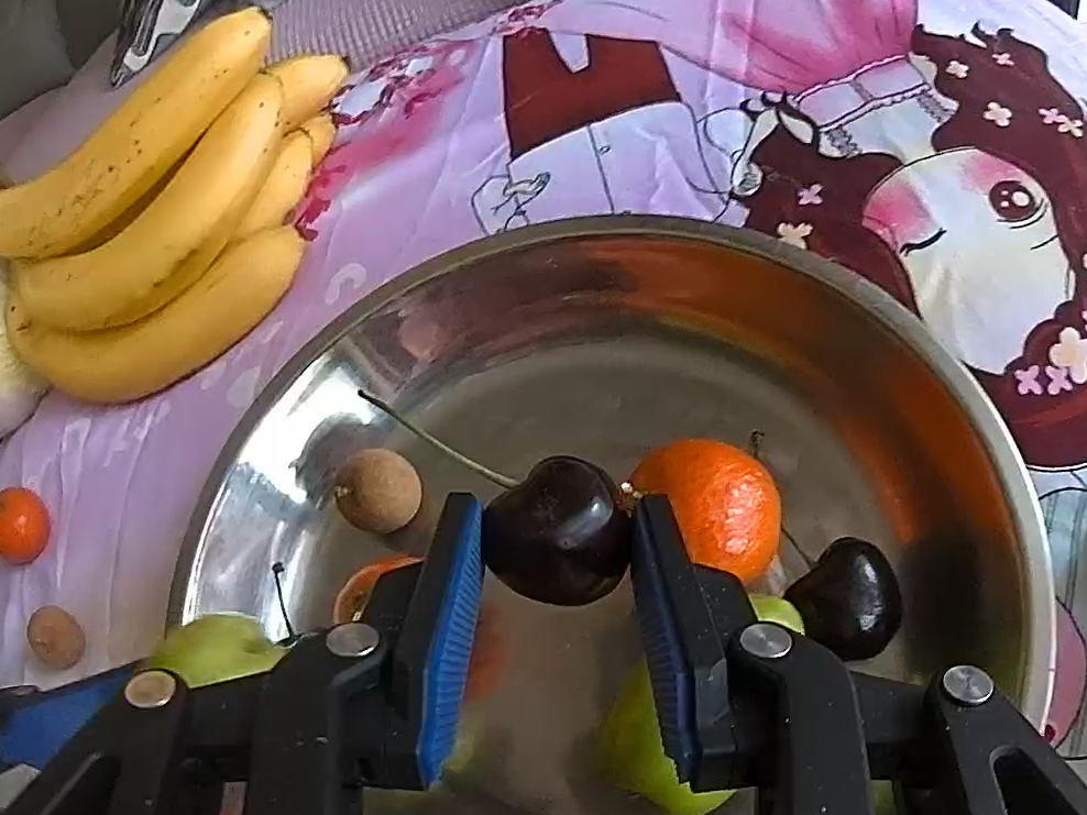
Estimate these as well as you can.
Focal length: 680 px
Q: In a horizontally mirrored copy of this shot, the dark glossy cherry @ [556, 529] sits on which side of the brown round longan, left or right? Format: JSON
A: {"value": "left"}
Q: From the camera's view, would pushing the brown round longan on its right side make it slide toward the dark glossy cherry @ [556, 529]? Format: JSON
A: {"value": "no"}
